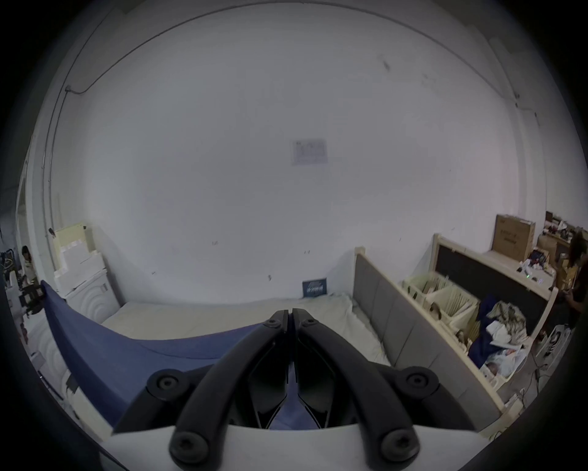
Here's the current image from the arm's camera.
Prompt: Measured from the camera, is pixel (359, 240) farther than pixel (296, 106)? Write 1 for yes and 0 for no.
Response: 1

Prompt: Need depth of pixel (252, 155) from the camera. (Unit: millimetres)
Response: 973 mm.

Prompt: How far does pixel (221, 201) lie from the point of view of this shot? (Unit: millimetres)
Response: 1026 mm.

